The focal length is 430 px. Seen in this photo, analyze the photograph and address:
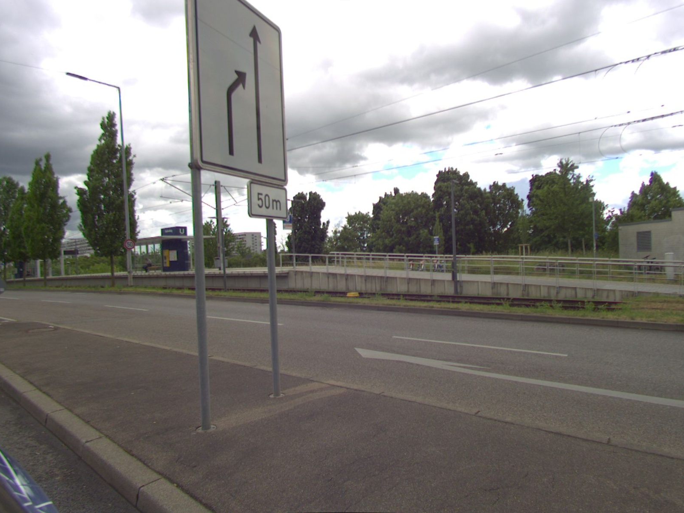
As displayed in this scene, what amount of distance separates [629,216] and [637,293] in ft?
81.8

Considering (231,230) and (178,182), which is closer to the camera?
(178,182)

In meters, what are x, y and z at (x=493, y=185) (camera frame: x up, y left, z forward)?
(7.83, -17.15, 47.95)

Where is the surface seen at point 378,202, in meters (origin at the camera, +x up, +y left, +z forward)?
(6.34, -4.44, 51.58)

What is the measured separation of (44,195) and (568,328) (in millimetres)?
36258

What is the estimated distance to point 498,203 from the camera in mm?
45899

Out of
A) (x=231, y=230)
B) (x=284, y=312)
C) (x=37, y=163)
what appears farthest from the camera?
(x=231, y=230)

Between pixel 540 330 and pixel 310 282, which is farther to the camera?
pixel 310 282

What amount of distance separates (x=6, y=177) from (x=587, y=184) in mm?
50427

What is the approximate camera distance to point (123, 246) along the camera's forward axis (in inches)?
932

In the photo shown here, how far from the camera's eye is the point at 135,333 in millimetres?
9446

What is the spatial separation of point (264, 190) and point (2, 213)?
1820 inches

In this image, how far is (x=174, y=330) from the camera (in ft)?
31.7

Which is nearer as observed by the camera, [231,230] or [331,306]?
[331,306]

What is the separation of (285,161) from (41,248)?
115 ft

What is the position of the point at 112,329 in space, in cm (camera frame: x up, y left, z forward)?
(-166, 538, 1006)

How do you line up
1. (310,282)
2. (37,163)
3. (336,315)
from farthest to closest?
1. (37,163)
2. (310,282)
3. (336,315)

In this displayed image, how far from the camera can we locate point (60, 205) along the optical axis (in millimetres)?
33383

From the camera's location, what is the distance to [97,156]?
25.8 meters

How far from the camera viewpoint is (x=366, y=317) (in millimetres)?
10983

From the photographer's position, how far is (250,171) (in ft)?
12.8

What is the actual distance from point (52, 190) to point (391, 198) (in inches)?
1267

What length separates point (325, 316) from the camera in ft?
37.0
